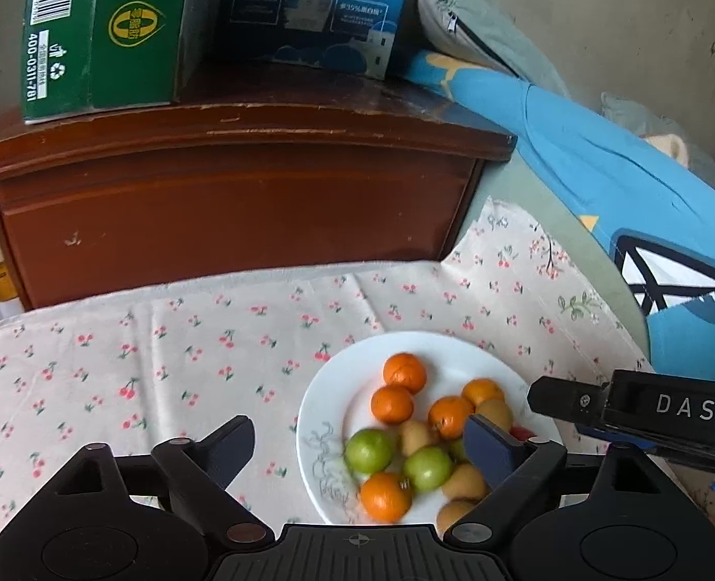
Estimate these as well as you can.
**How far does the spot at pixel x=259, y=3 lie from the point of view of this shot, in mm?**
Looks like 380 mm.

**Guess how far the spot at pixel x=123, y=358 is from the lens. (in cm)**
The depth is 25 cm.

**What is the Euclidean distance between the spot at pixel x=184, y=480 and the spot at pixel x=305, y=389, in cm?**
I get 20 cm.

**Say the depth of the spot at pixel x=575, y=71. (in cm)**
Estimated at 75 cm.

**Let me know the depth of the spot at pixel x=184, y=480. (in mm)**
I'd estimate 73 mm.

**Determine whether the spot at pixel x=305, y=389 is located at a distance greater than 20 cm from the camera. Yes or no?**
yes

